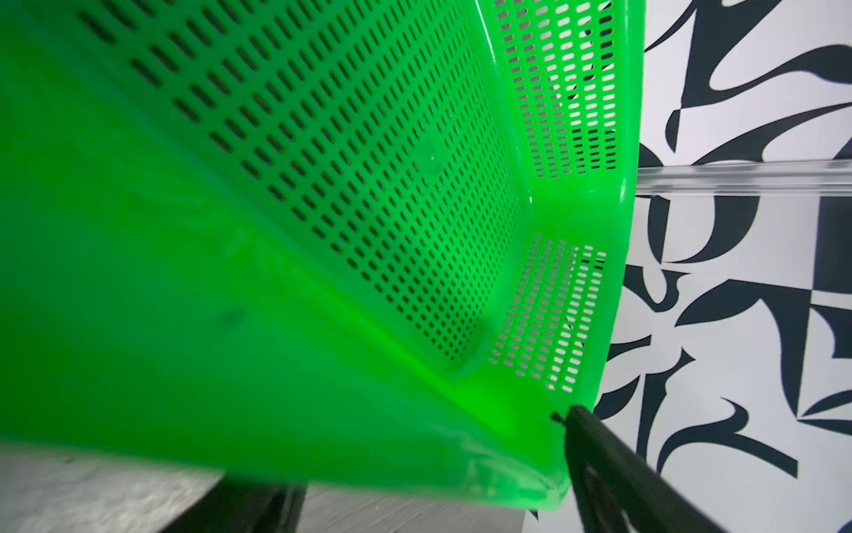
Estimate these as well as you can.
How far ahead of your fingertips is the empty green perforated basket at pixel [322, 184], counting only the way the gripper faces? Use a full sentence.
The forward offset of the empty green perforated basket at pixel [322, 184] from the gripper's fingertips along the gripper's axis is 7.5 cm.
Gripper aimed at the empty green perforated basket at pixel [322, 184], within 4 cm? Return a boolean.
False
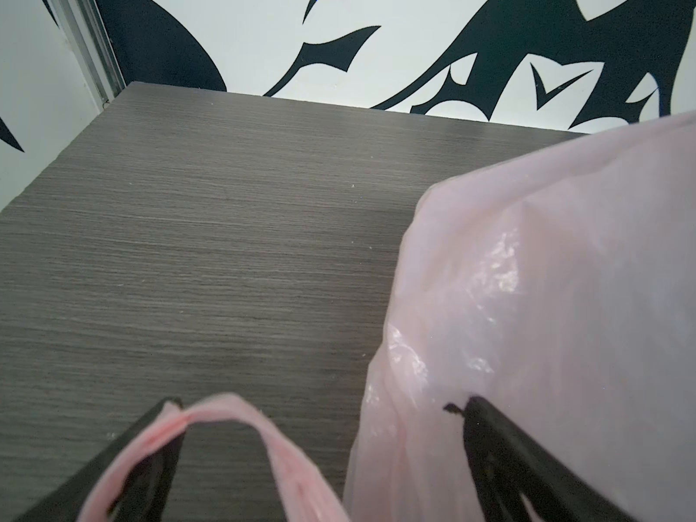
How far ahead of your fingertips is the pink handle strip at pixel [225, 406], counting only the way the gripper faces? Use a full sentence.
The forward offset of the pink handle strip at pixel [225, 406] from the gripper's fingertips along the gripper's axis is 3.7 cm.
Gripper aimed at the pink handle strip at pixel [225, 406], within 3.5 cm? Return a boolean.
False
